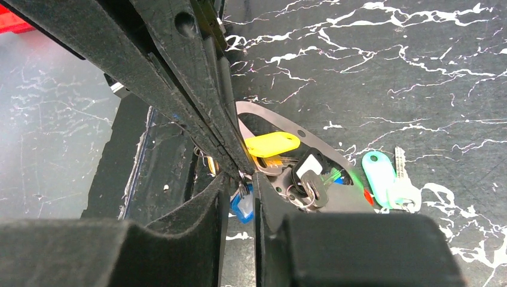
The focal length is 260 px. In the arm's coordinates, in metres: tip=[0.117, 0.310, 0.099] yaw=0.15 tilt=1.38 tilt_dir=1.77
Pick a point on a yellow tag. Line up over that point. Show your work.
Yellow tag: pixel (269, 144)
Where the gripper would land: (240, 176)
Error right in the picture ≈ 0.016 m
Error up in the picture ≈ 0.025 m
Picture right, in the arm's axes = (cos(yaw), sin(yaw)) = (cos(0.15), sin(0.15)) = (0.989, 0.149)
Picture up, in the arm's axes = (-sin(yaw), cos(yaw)) = (-0.149, 0.989)
Move = error right * picture right + error up * picture up = 0.016 * (0.989, 0.149) + 0.025 * (-0.149, 0.989) = (0.012, 0.027) m
Target = tip + move = (0.117, 0.310) + (0.012, 0.027) = (0.129, 0.337) m
Distance to move = sqrt(0.012^2 + 0.027^2) = 0.030 m
Lined up to begin with (within 0.02 m)? 0.030 >= 0.02, so no
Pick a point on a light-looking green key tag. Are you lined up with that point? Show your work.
Light-looking green key tag: pixel (377, 165)
Where the gripper would land: (240, 176)
Error right in the picture ≈ 0.092 m
Error up in the picture ≈ 0.030 m
Picture right, in the arm's axes = (cos(yaw), sin(yaw)) = (cos(0.15), sin(0.15)) = (0.989, 0.149)
Picture up, in the arm's axes = (-sin(yaw), cos(yaw)) = (-0.149, 0.989)
Move = error right * picture right + error up * picture up = 0.092 * (0.989, 0.149) + 0.030 * (-0.149, 0.989) = (0.087, 0.043) m
Target = tip + move = (0.117, 0.310) + (0.087, 0.043) = (0.204, 0.353) m
Distance to move = sqrt(0.087^2 + 0.043^2) = 0.097 m
Lined up (within 0.02 m)? 0.097 >= 0.02, so no
